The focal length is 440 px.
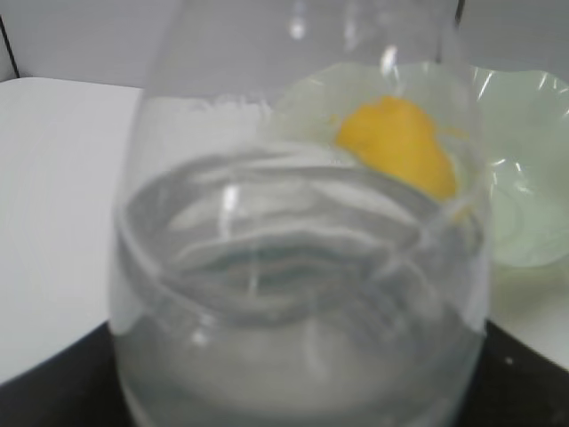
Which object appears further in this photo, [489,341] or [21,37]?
[21,37]

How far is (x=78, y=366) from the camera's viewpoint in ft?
0.26

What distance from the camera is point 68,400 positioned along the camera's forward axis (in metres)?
0.07

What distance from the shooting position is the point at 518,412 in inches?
2.77

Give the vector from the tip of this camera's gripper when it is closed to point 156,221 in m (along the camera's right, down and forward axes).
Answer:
(-0.072, -0.019, 0.119)

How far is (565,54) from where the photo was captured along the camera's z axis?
12.35 inches

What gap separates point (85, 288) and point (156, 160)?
4.42 inches

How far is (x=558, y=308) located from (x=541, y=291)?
0.01m

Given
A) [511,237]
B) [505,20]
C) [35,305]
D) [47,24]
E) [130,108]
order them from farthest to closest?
[47,24]
[130,108]
[505,20]
[511,237]
[35,305]

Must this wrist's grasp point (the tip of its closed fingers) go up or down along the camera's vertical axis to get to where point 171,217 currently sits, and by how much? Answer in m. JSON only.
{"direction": "up", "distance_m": 0.021}

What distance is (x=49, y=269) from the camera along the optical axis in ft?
0.67

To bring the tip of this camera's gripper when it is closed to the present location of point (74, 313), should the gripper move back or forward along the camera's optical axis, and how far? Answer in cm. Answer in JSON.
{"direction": "forward", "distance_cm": 6.4}

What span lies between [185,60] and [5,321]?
252mm

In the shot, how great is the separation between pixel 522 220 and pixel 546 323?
69mm

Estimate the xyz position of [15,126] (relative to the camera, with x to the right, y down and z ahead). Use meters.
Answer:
(-0.196, -0.052, 0.322)

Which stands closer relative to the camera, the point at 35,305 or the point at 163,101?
the point at 35,305

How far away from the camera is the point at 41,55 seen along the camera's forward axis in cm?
40.9

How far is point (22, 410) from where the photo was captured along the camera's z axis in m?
0.06

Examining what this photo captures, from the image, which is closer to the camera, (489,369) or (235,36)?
(489,369)

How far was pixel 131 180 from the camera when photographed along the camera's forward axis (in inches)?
10.60

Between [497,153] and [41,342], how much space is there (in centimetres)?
27.6

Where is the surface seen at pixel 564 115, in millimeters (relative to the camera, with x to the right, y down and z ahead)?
(169, -50, 266)

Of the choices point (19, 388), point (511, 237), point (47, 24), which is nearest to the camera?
point (19, 388)

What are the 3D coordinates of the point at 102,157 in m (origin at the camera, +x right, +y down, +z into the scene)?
(-0.119, -0.026, 0.288)

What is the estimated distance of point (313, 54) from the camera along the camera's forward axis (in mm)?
355

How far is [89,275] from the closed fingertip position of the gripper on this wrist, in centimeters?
12.3

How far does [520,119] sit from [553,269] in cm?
11.6
